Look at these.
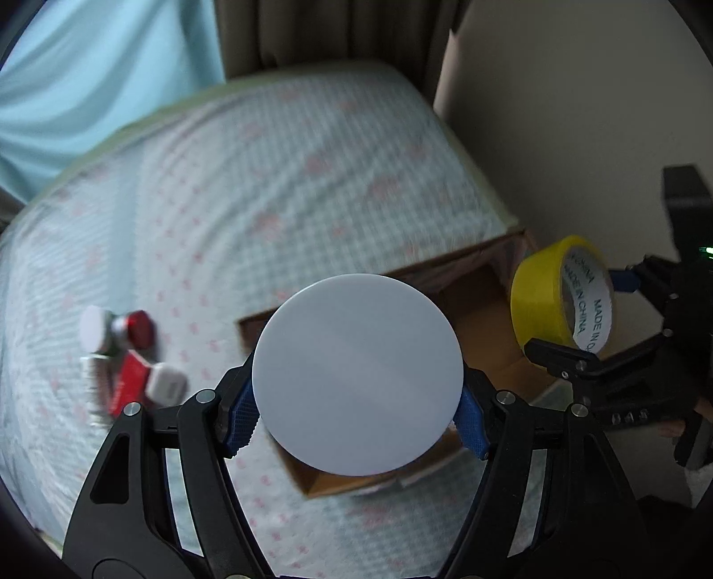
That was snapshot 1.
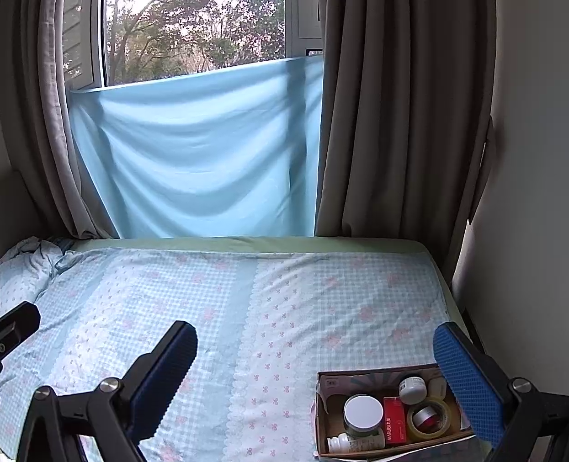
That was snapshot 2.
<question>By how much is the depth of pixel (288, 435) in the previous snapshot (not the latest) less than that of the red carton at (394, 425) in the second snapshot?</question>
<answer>33.1 cm</answer>
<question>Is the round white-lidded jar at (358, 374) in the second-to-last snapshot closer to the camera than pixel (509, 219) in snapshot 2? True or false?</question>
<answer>True</answer>
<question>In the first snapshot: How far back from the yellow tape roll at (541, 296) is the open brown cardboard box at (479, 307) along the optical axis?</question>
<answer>18.4 cm</answer>
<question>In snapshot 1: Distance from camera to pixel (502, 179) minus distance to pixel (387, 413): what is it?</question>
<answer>48.6 cm</answer>
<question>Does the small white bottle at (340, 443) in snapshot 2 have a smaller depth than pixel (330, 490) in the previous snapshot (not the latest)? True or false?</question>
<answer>False</answer>
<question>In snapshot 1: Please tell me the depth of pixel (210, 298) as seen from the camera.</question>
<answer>31.5 cm</answer>
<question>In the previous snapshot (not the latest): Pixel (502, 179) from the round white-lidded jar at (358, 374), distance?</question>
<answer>65.1 cm</answer>
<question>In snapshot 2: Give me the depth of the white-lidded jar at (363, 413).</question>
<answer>38.8 cm</answer>
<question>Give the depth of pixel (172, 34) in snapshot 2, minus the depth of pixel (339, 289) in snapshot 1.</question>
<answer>76.4 cm</answer>
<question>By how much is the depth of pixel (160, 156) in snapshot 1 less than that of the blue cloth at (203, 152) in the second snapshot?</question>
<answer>70.3 cm</answer>
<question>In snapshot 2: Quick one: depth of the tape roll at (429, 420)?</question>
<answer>38.7 cm</answer>
